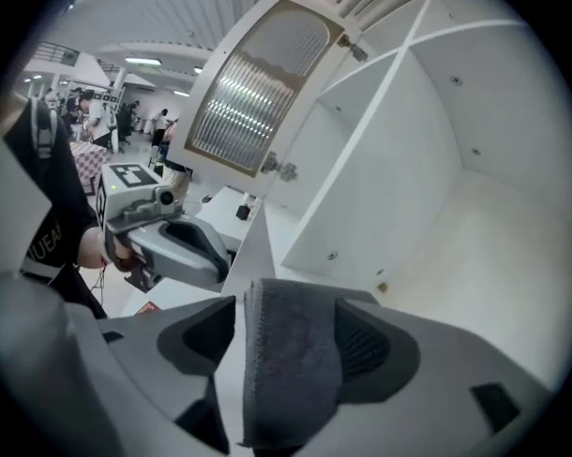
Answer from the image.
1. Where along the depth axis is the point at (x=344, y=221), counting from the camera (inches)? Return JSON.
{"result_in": 5.8}
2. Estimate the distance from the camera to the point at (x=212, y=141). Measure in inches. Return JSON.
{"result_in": 12.2}
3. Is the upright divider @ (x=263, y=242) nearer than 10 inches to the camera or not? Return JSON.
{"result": false}
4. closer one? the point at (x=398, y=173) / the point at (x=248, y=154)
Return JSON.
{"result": "point at (x=398, y=173)"}
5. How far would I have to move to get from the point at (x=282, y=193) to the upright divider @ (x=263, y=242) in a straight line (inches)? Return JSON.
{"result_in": 7.2}
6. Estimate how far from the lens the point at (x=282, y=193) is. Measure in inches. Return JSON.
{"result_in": 16.0}
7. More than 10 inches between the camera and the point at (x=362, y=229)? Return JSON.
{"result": false}
